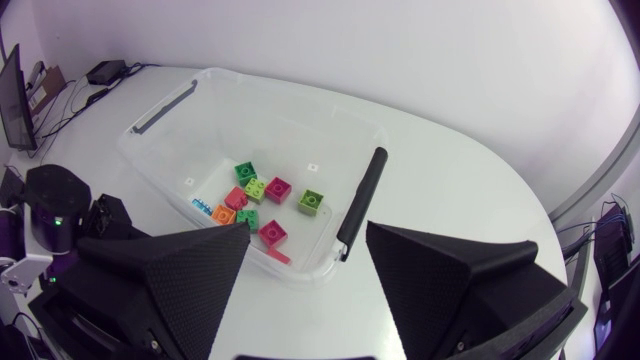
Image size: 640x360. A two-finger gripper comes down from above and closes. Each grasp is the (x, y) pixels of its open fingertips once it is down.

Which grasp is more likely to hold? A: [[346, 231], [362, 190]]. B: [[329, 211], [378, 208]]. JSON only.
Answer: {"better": "B", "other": "too_narrow"}

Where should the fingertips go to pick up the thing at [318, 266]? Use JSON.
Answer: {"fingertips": [[324, 212], [364, 251]]}

